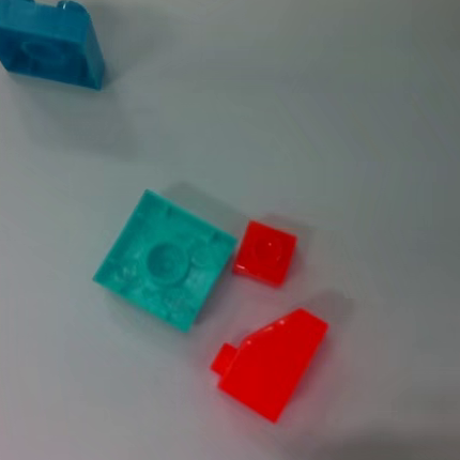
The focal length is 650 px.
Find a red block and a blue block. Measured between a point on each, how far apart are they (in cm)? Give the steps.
Red block: at (260, 372), depth ≈ 18.5 cm
Blue block: at (41, 41), depth ≈ 18.9 cm
Difference in the image plane ≈ 11.4 cm
Depth difference = 18.9 - 18.5 = 0.4 cm
Distance = sqrt(difference in the image plane^2 + depth difference^2) = sqrt(11.4^2 + 0.4^2) = 11.4 cm
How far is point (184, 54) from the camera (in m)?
0.218
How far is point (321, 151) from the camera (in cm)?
21.1
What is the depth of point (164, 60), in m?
0.218
